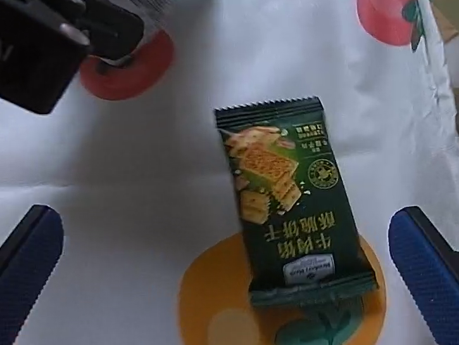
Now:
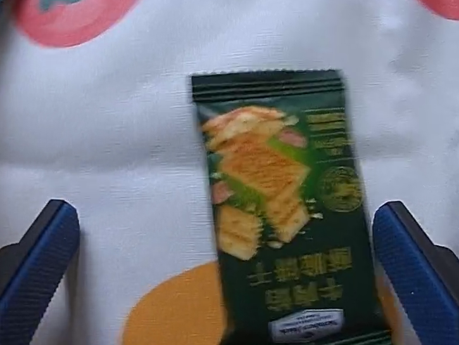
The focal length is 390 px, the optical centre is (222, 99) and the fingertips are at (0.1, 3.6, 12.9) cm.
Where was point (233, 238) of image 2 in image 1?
[251, 211]
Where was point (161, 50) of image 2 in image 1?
[193, 94]
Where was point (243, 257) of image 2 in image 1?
[259, 222]
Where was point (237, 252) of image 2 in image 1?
[255, 219]
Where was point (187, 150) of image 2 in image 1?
[216, 158]
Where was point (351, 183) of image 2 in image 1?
[329, 169]
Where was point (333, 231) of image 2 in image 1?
[319, 202]
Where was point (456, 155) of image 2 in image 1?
[407, 141]
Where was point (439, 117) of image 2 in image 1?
[393, 118]
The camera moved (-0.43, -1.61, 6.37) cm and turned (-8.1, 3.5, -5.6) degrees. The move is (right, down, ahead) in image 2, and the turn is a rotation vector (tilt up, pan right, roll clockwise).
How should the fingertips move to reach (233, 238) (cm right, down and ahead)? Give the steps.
Match in image 1: (251, 211)
Lens distortion: small
Without the rotation = (251, 211) rotated by (8.1, -3.5, 5.6) degrees = (219, 154)
Parallax in y = 154 - 238 = -84 px
Pixels from centre = 154 - 99 = 55 px
Depth = (focal length × move down - pixels from centre × move ahead) / parallax = (390 × (-1.61) - 55 × 6.37) / (-84) = (-627.9 - 350.35) / (-84) = -978.25 / (-84) = 11.6 cm
Right of the camera ≈ 0.3 cm
Down from the camera ≈ 4.3 cm
Offset = (right, down, depth) - fingertips = (0.3, 4.3, 11.6) - (0.1, 3.6, 12.9) = (0.2, 0.7, -1.3) cm
Would closing now pinch that exact spot? yes
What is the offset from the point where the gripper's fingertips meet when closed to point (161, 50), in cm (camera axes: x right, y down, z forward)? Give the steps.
Match in image 1: (193, 94)
Lens distortion: too large to triangulate
Depth ≈ 15.0 cm
Right of the camera = (x - centre x) × depth / focal length = (161 - 222) × 15.0 / 390 = -2.3 cm
Down from the camera = (y - centre y) × depth / focal length = (50 - 99) × 15.0 / 390 = -1.9 cm
Offset = (right, down, depth) - fingertips = (-2.3, -1.9, 15.0) - (0.1, 3.6, 12.9) = (-2.4, -5.5, 2.1) cm
Would closing now pinch that exact spot? no
